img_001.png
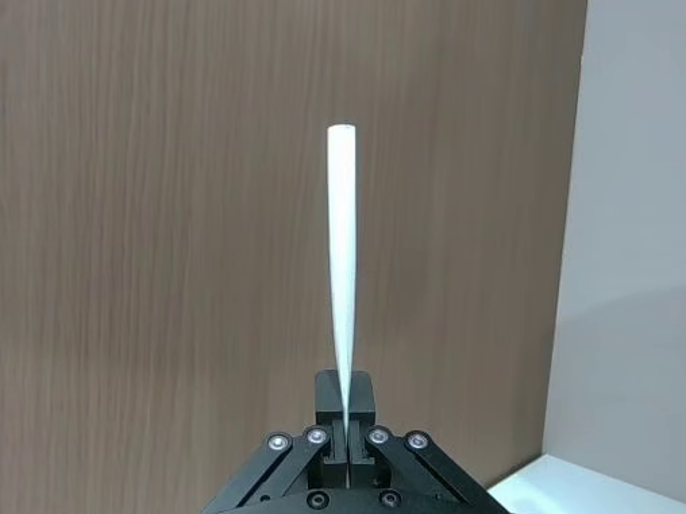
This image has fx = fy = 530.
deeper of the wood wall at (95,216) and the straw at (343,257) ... The wood wall
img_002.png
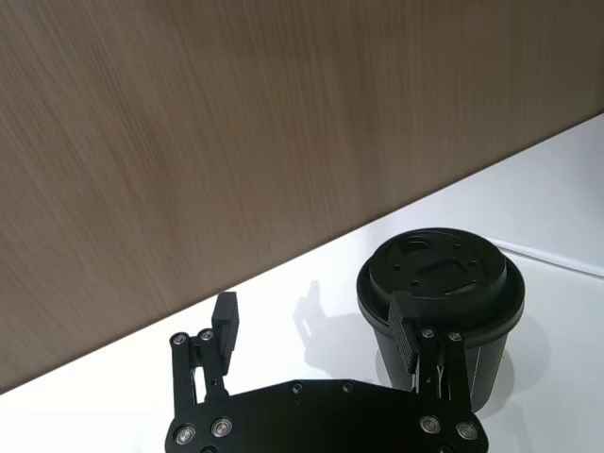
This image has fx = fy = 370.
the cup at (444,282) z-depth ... 7.2 inches
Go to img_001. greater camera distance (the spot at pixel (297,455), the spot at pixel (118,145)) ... The spot at pixel (118,145)
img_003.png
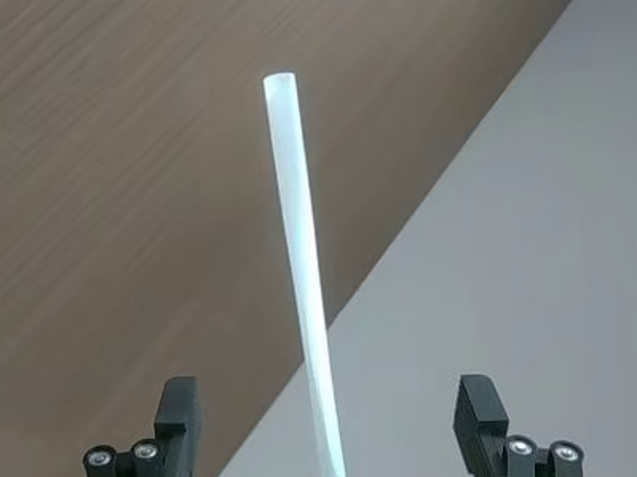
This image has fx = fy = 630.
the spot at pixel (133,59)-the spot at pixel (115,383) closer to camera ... The spot at pixel (133,59)
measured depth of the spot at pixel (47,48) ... 12.6 inches
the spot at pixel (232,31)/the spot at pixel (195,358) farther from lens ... The spot at pixel (195,358)
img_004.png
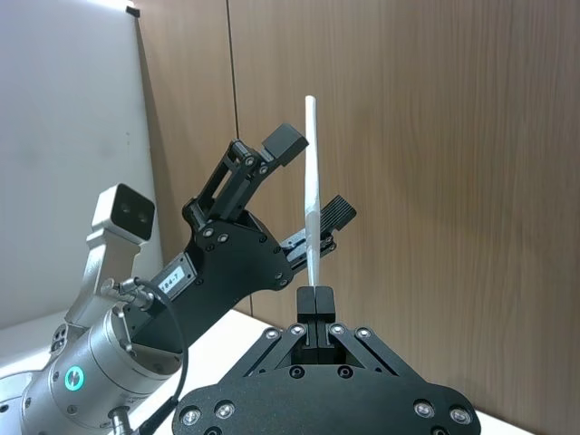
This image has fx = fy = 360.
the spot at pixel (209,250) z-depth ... 7.6 inches
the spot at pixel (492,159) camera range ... 14.1 inches
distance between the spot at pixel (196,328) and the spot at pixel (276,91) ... 16.9 inches
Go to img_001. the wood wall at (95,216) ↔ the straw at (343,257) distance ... 6.4 inches
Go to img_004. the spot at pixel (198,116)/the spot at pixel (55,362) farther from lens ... The spot at pixel (198,116)
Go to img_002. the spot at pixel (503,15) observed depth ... 17.0 inches
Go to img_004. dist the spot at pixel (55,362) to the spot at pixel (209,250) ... 4.8 inches
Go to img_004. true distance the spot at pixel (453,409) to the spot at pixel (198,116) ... 28.4 inches
